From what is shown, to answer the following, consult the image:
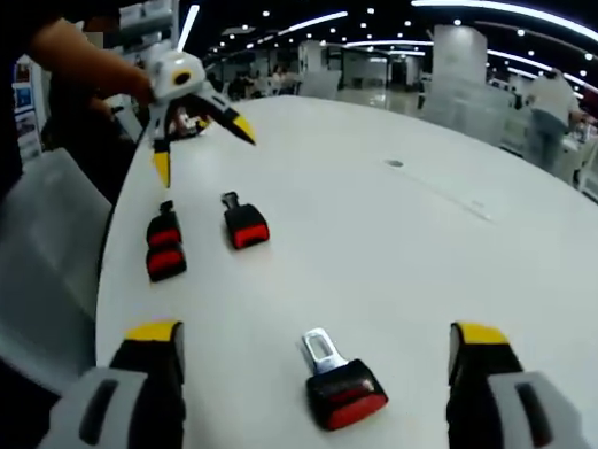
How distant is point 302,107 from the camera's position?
1216 millimetres

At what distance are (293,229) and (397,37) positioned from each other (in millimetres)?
6483

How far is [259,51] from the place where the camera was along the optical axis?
5.123m

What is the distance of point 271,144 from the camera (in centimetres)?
65.5

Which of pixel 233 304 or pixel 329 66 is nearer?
pixel 233 304

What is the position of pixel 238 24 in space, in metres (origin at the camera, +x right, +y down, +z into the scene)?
(-1.575, -4.965, 4.387)

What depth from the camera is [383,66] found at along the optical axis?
483.9 centimetres

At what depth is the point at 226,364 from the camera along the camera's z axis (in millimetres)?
179

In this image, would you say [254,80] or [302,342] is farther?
[254,80]

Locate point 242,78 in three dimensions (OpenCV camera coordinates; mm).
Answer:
(-1459, -3688, 5250)

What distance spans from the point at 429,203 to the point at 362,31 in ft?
21.579

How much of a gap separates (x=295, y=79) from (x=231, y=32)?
2253 millimetres

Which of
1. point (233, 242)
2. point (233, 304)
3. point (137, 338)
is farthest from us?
point (233, 242)

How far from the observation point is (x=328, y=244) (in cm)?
30.4

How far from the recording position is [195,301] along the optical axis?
0.235 metres

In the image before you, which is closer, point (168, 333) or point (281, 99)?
point (168, 333)

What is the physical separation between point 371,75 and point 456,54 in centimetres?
233.2

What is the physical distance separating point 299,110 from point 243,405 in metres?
1.211

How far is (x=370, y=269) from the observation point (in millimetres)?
263

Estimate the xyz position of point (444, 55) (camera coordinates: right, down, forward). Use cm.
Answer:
(301.2, -351.5, 344.7)

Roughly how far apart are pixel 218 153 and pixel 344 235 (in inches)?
18.74

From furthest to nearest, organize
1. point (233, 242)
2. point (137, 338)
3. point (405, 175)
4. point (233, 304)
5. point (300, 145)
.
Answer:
point (300, 145) → point (405, 175) → point (233, 242) → point (233, 304) → point (137, 338)

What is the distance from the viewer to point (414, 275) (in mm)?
251
